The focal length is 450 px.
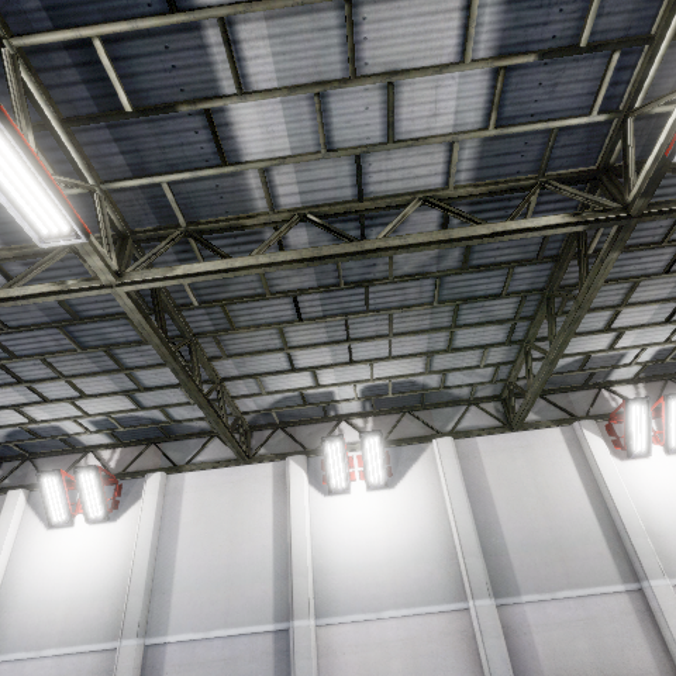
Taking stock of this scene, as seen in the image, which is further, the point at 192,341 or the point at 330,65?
the point at 192,341

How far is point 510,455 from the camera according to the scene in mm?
12247

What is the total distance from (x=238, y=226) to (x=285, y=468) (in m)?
7.69

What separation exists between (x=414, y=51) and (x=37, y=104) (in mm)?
4621

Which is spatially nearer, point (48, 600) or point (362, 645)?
point (362, 645)

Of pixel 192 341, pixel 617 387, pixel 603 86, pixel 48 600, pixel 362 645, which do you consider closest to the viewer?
pixel 603 86

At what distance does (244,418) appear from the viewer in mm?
13001

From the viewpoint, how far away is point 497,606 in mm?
10330

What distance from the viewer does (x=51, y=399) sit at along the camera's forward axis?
11.2m

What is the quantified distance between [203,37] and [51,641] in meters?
13.1

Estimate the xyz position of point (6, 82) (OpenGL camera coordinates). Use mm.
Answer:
(-3956, 3055, -5321)

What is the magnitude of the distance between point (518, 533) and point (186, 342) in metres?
9.08

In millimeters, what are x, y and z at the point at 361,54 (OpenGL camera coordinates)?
(282, 3452, -5427)

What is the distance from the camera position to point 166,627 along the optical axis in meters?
10.7

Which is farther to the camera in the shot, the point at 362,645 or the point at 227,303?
the point at 362,645

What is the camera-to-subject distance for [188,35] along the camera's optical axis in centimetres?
510

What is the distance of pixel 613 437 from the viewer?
12264 mm

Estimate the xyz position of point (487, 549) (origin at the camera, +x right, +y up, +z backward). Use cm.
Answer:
(363, -512, -1100)

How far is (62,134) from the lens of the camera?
225 inches

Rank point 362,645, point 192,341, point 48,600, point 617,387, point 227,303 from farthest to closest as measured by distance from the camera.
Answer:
point 617,387
point 48,600
point 362,645
point 192,341
point 227,303

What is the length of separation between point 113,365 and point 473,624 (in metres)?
9.96

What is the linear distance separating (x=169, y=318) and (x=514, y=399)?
9.24 meters

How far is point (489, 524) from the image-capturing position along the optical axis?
445 inches
